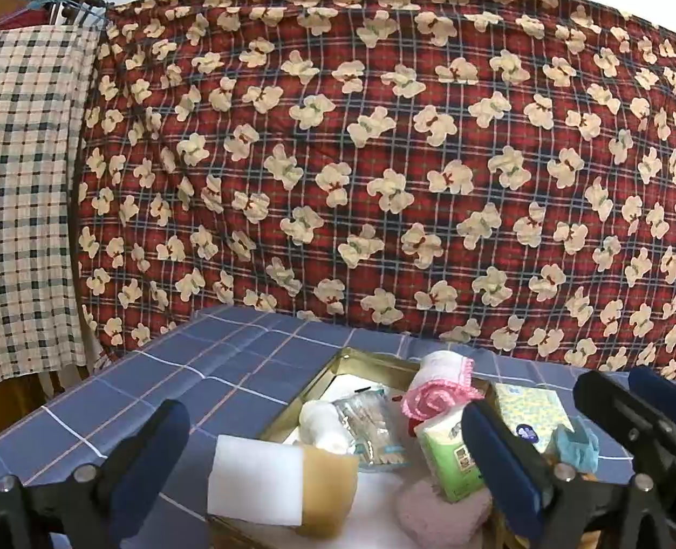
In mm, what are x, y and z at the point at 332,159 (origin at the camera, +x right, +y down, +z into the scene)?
(-8, -196, 536)

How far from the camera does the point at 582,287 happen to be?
495 mm

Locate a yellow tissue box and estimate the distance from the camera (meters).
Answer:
[533, 414], 0.279 meters

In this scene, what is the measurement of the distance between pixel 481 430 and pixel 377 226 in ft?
1.550

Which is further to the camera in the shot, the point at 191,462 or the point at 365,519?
the point at 191,462

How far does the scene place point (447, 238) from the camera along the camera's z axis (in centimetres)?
52.3

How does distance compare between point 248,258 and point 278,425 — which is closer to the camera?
point 278,425

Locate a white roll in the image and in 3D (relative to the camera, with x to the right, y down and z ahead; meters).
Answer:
(326, 422), at (-0.010, 0.130, 0.269)

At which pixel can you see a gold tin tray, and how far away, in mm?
(315, 385), 343 mm

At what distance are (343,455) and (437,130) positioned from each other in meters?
0.484

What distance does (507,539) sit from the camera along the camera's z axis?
153 millimetres

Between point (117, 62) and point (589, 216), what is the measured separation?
3.656ft

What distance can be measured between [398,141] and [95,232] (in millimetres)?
750

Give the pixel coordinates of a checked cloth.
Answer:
[20, 198]

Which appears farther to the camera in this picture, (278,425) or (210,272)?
(210,272)

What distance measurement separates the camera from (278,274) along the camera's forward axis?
0.620m

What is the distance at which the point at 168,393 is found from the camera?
0.335m

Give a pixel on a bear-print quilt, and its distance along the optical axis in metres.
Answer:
(415, 155), 0.504 metres

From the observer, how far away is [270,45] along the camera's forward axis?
527 millimetres

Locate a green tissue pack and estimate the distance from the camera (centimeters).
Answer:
(447,451), 20.6 centimeters

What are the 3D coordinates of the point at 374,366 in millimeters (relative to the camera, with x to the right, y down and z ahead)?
(47, 116, 405)

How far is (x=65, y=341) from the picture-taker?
665 millimetres

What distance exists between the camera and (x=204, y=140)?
578mm
